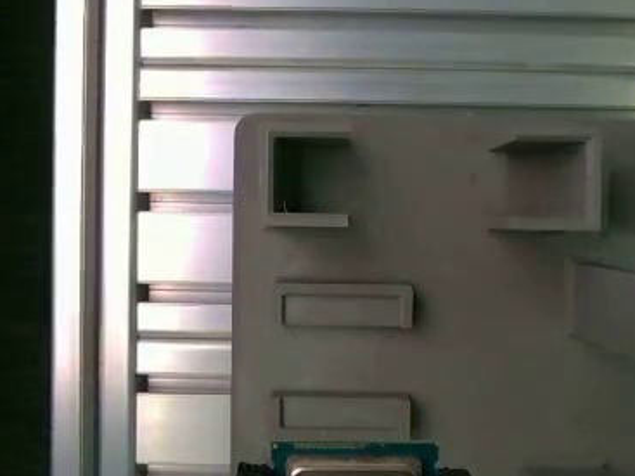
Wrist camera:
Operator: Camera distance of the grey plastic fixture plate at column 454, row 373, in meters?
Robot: 0.294 meters.
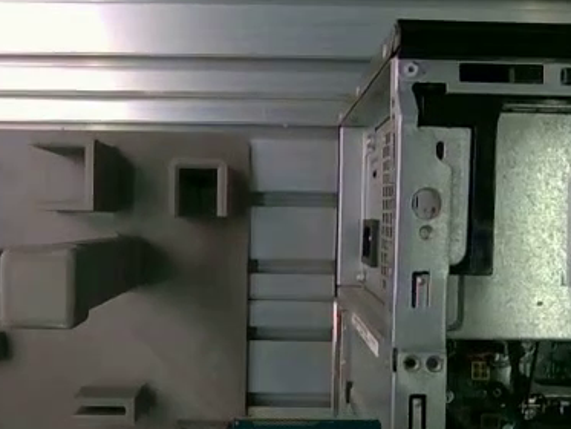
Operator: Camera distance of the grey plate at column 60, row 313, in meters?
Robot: 0.212 meters.
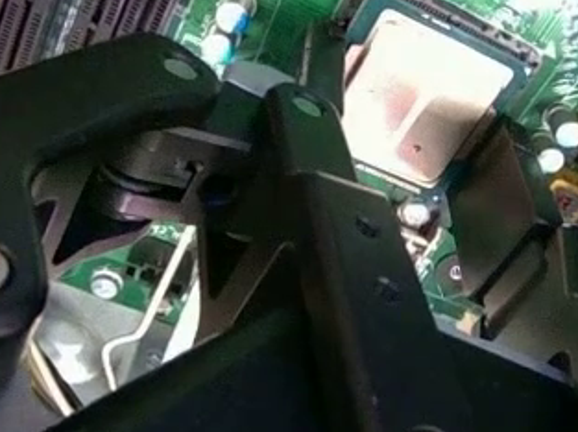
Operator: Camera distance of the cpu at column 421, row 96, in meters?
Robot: 0.148 meters.
